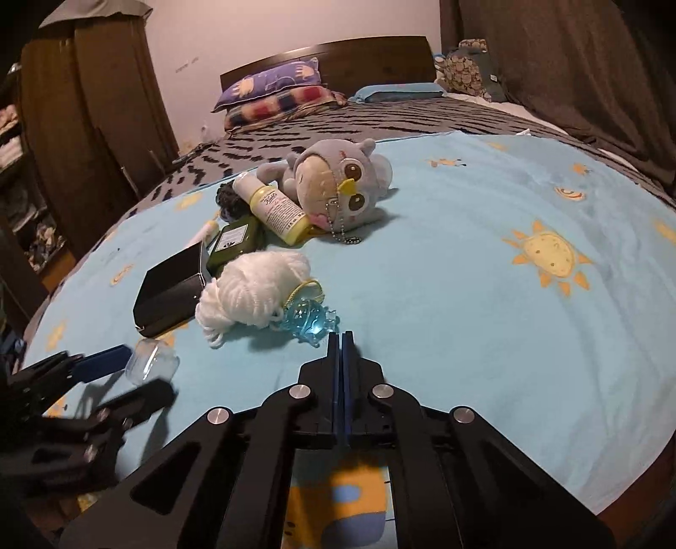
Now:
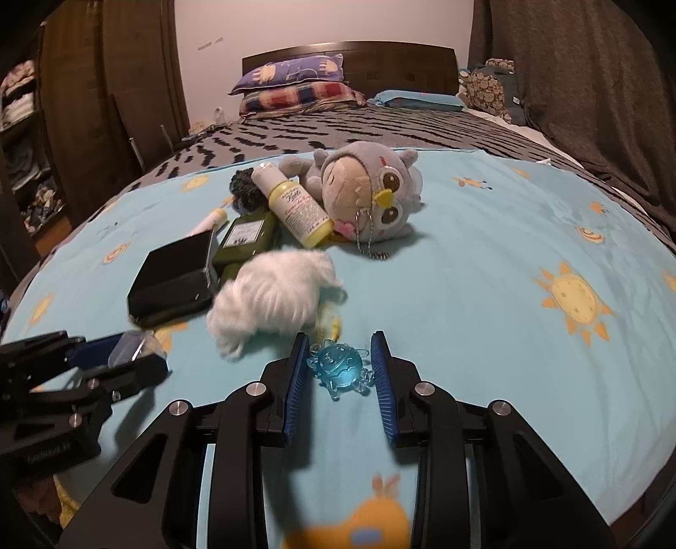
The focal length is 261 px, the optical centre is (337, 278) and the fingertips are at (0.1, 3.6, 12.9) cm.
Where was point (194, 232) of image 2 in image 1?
[189, 245]
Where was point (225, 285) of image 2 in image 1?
[209, 283]
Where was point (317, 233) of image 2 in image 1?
[295, 229]
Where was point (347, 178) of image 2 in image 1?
[313, 175]
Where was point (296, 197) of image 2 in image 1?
[273, 199]
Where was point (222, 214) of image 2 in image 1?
[214, 225]
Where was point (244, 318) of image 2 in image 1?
[220, 310]
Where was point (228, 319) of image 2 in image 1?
[209, 310]
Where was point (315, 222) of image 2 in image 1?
[292, 219]
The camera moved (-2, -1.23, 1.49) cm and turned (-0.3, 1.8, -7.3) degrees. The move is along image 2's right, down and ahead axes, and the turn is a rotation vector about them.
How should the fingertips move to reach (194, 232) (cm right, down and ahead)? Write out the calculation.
Same point in image 1: (189, 245)
Lens distortion: too large to triangulate
Depth by eye ~ 22.3 cm
Right of the camera ~ -13.9 cm
Down from the camera ~ -4.4 cm
Offset = (right, down, depth) - fingertips = (-13.9, -4.4, 22.3) - (0.1, 3.6, 12.9) = (-14.0, -8.0, 9.4) cm
Would closing now pinch that exact spot? no
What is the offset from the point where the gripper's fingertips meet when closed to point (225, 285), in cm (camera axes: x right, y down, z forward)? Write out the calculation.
Same point in image 1: (209, 283)
Lens distortion: small
Corrected for the turn = (209, 283) rotated by (0.3, -1.8, 7.3) degrees = (199, 265)
Shift in x = 199 - 225 = -26 px
Pixels from centre = 199 - 337 = -138 px
Depth = (focal length * move right - pixels from centre * move ahead) / shift = (261 * (-2) - (-138) * 1.49) / (-26) = (-522 - (-205.62)) / (-26) = -316.38 / (-26) = 12.2 cm
Right of the camera ~ -5.6 cm
Down from the camera ~ 0.4 cm
Offset = (right, down, depth) - fingertips = (-5.6, 0.4, 12.2) - (0.1, 3.6, 12.9) = (-5.7, -3.2, -0.7) cm
Would closing now pinch that exact spot? no
